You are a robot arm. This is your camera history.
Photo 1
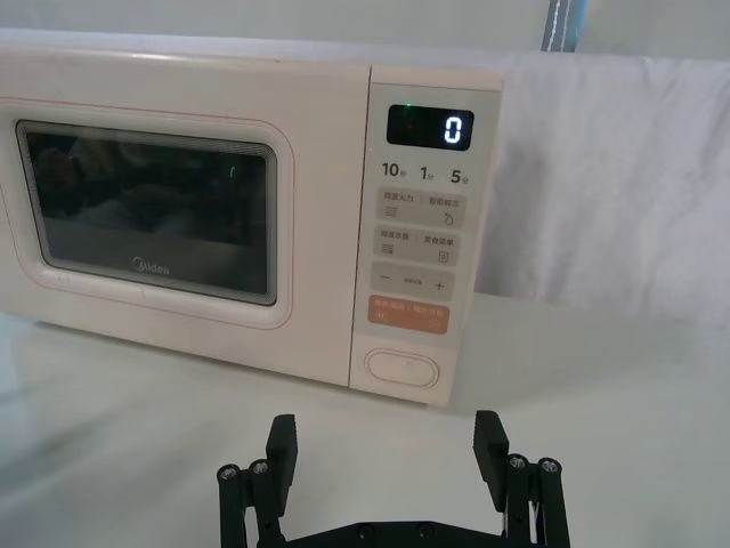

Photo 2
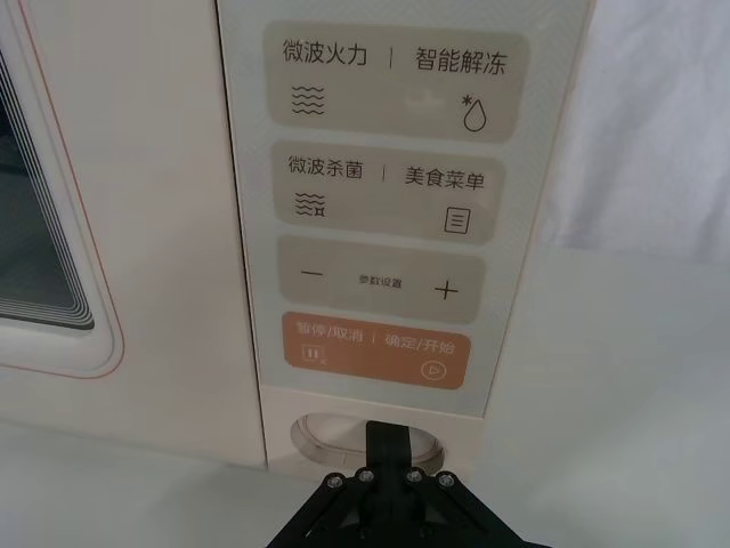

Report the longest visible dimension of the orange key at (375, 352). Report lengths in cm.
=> 5.9 cm.
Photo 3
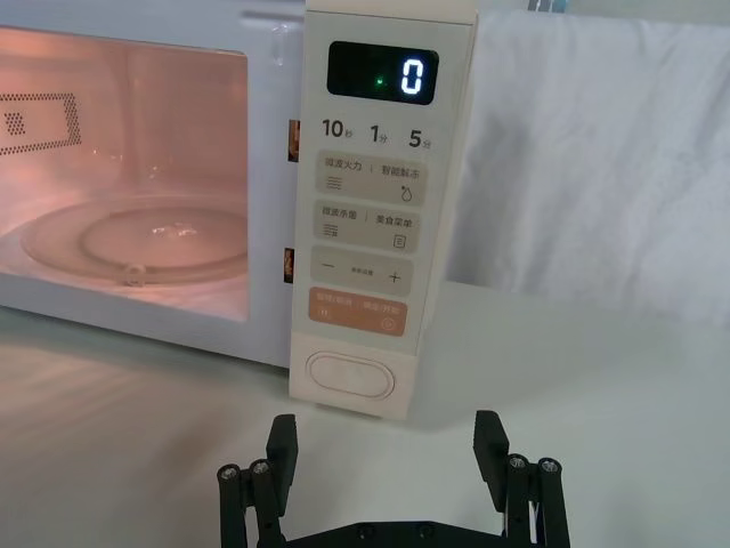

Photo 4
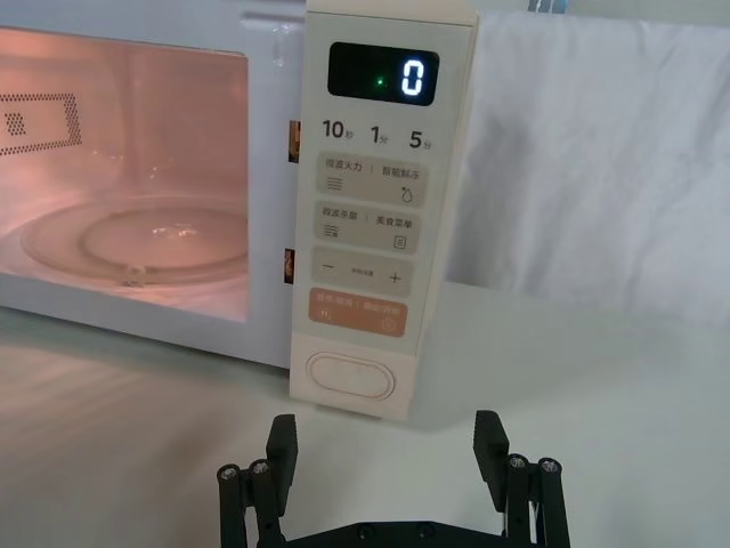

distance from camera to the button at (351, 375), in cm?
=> 28.5 cm.
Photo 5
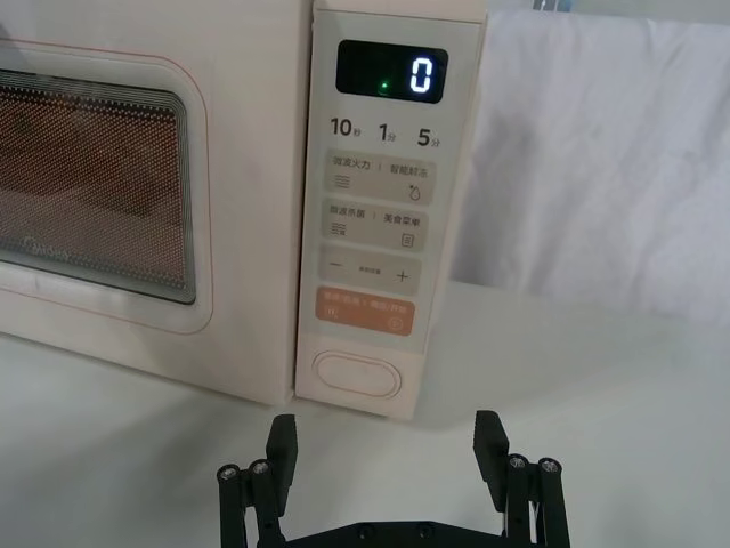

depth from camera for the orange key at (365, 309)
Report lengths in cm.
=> 26.6 cm.
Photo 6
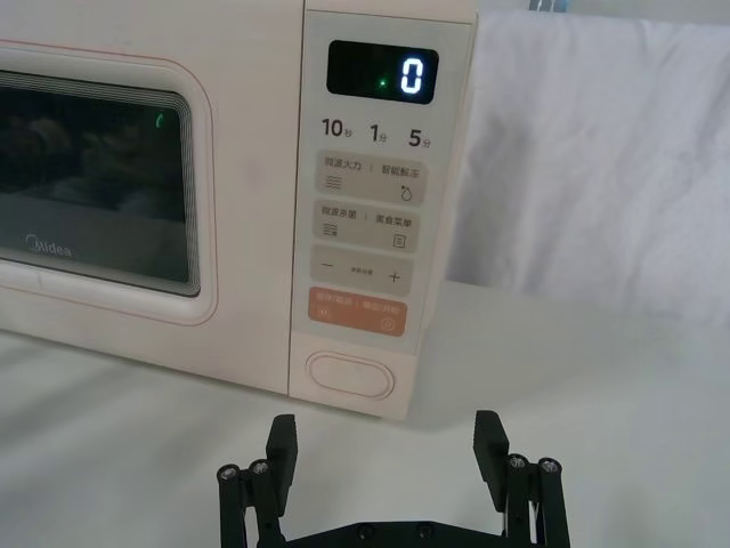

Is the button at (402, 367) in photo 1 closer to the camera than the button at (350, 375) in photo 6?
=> No.
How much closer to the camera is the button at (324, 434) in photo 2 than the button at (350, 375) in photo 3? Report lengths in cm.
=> 11.8 cm.
